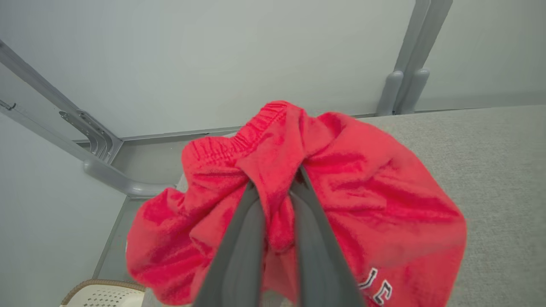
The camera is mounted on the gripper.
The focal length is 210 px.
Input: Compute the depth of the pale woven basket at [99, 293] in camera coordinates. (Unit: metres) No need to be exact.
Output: Looks like 0.46 metres.
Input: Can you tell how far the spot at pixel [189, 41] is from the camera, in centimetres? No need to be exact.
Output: Its depth is about 49 centimetres.
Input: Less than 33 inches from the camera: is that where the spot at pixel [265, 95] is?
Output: Yes
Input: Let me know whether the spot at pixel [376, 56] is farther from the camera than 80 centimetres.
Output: No
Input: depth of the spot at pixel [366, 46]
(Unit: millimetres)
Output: Depth: 481 millimetres.
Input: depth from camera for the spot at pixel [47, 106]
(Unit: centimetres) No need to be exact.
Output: Maybe 63 centimetres.
